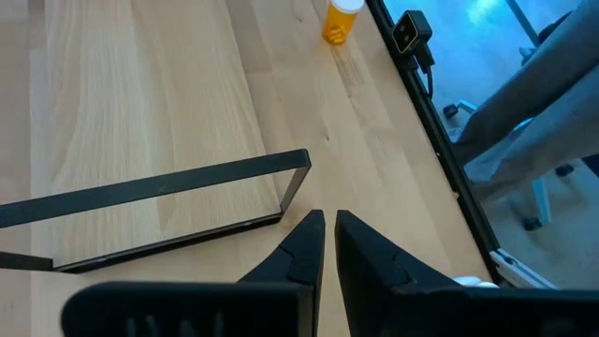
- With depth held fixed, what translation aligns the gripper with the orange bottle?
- Slide 0.039 m right and 0.100 m up.
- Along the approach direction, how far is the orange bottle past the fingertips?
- 0.376 m more.
